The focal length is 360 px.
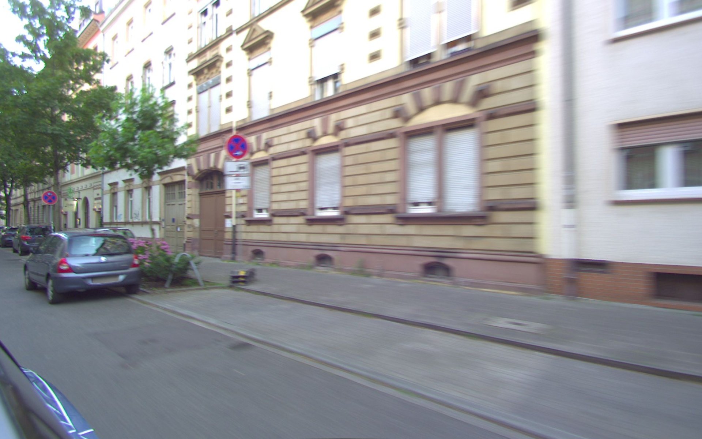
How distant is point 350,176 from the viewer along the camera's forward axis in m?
10.2

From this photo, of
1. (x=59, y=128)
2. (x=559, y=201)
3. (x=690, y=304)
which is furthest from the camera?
(x=59, y=128)

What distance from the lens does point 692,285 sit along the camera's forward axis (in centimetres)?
578

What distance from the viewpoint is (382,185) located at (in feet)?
31.2

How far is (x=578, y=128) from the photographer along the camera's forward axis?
671cm

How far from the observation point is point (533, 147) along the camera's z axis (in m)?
7.15

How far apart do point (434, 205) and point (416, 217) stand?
632 millimetres

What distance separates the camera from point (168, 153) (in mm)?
9072

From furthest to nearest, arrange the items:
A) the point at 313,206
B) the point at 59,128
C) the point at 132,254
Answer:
the point at 59,128
the point at 313,206
the point at 132,254

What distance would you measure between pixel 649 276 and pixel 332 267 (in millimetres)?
7234

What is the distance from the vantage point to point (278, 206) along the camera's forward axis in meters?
12.3

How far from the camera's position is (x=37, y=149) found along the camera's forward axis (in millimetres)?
16684

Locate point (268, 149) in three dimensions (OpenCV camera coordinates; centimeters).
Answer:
(-269, -232, 1275)

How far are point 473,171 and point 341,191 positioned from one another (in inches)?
149

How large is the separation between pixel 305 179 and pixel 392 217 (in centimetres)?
348

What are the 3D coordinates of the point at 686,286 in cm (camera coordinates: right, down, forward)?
(546, 107, 583)

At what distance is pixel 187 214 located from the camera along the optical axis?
16429 mm

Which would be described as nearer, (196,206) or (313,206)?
(313,206)

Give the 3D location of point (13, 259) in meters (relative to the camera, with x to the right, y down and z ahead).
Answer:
(-15.96, 1.94, 17.53)

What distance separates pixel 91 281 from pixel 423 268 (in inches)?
277

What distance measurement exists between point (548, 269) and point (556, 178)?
5.57 ft

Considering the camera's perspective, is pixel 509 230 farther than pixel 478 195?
No

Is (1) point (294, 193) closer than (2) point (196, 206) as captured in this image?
Yes
